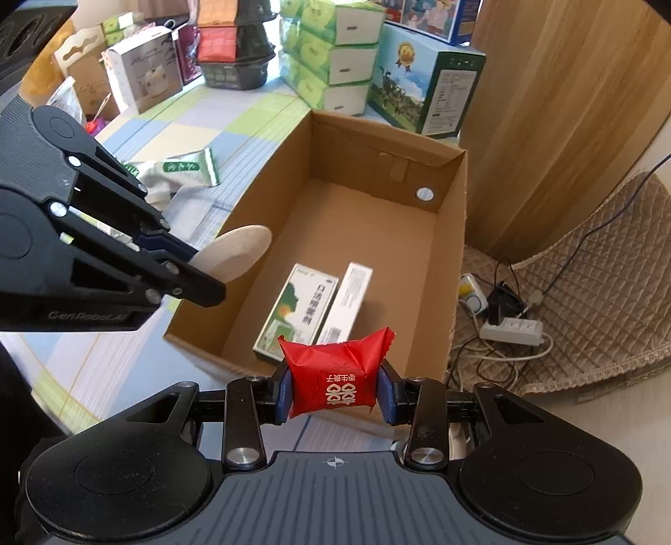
Question: the narrow white carton located at (346, 302) or the green-and-silver sachet located at (185, 170) nearer to camera
Reply in plain English.
Answer: Going with the narrow white carton.

Question: pixel (427, 303) or the red candy packet located at (336, 377) nearer to camera
Reply in plain English.
Answer: Going with the red candy packet located at (336, 377).

Question: pixel (81, 368) or the quilted beige cushion located at (596, 294) nearer to camera
Reply in plain English.
Answer: Going with pixel (81, 368).

Question: the green-and-white medicine carton located at (294, 310) or the box located at (378, 235) nearer to camera
Reply in plain English.
Answer: Going with the green-and-white medicine carton.

Question: the white power strip located at (512, 329) or pixel (178, 206) nearer to camera
Reply in plain English.
Answer: Going with pixel (178, 206).

Question: pixel (277, 229) or pixel (499, 83) nearer to camera
Reply in plain English.
Answer: Going with pixel (277, 229).

Question: Let me know the depth of pixel (214, 63). Use centimetres. Reply in plain English.
Answer: Looks like 52.7cm.

Question: Range to pixel (297, 424)? Use centimetres. Reply in plain English.
Answer: 31.3cm.

